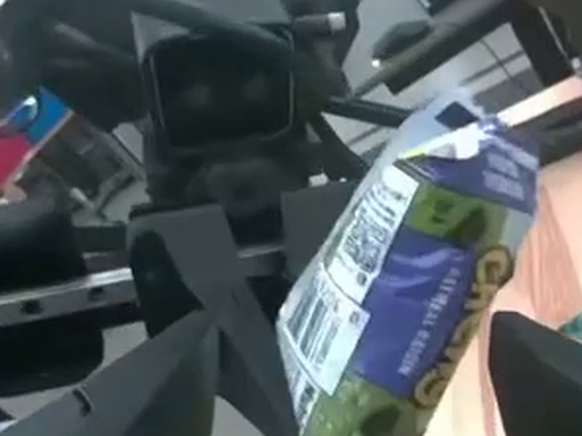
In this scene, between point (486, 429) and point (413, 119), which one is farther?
point (486, 429)

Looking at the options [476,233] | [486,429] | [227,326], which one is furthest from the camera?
[486,429]

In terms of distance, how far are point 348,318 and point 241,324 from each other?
46mm

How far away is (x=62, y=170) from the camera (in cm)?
450.7

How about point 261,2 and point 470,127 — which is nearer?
point 470,127

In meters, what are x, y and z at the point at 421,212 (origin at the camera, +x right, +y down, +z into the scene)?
(0.023, -0.001, 0.112)

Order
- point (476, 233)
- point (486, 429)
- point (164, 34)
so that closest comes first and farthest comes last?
point (476, 233) → point (164, 34) → point (486, 429)

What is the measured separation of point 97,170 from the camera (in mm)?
4750

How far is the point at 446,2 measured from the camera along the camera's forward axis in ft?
4.02

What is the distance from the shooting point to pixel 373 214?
11.9 cm

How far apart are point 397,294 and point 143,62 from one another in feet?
0.38

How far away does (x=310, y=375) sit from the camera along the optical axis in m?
0.13

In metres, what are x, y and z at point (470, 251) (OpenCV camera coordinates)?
(0.031, 0.006, 0.112)

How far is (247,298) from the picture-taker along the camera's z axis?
0.553 ft

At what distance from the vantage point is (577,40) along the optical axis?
673mm

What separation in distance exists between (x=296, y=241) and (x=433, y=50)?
1.06m

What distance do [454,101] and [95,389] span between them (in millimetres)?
83

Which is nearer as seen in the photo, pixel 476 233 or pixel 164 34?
pixel 476 233

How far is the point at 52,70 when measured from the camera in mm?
244

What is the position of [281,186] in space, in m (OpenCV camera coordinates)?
(-0.003, -0.010, 0.208)

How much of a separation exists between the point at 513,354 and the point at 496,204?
0.03 meters

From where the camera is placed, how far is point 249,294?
0.17 metres

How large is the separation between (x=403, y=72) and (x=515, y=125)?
0.37 m
